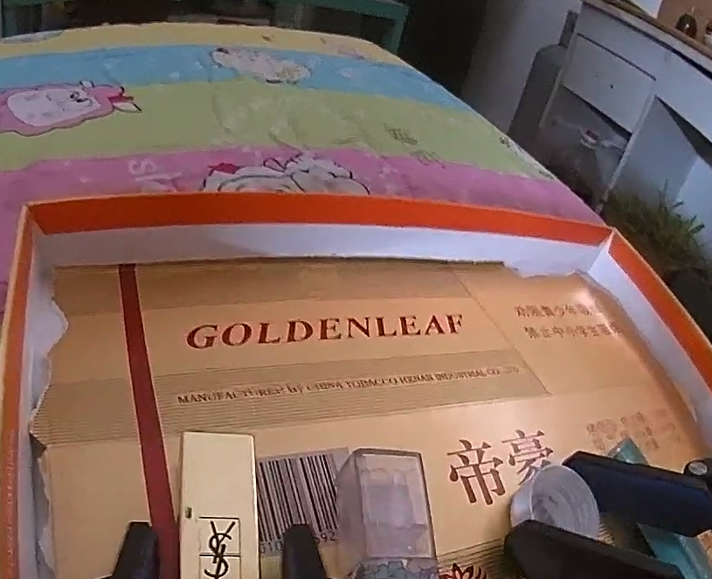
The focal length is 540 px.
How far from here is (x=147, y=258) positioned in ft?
0.636

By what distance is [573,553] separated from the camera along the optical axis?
123 mm

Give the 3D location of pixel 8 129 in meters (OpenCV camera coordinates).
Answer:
(-0.205, -0.111, 0.276)

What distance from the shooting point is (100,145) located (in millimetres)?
275

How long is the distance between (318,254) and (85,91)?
249mm

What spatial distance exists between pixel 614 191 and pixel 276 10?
4.777 ft

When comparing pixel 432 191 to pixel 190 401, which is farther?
pixel 432 191

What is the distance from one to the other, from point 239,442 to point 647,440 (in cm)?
17.7

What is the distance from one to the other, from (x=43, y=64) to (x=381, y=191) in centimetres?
32.5

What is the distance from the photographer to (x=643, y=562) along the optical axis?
0.364 ft

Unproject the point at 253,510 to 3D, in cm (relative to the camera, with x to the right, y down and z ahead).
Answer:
(-2.2, 4.9, 11.1)

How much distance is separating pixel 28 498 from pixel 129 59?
417mm

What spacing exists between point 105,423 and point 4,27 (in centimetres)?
96.7

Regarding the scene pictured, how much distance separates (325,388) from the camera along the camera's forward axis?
17.0 centimetres

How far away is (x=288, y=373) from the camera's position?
0.172 metres

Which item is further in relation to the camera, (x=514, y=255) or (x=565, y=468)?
(x=514, y=255)

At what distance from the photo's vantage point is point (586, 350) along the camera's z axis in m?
0.238

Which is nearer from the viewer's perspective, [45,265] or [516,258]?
[45,265]

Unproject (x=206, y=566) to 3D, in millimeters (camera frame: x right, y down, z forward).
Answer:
(-30, 57, 98)

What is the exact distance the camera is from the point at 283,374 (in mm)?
170

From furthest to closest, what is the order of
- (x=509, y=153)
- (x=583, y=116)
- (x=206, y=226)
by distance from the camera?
(x=583, y=116) > (x=509, y=153) > (x=206, y=226)

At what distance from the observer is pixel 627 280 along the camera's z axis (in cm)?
28.0

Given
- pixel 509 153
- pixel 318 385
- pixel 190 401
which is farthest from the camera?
pixel 509 153
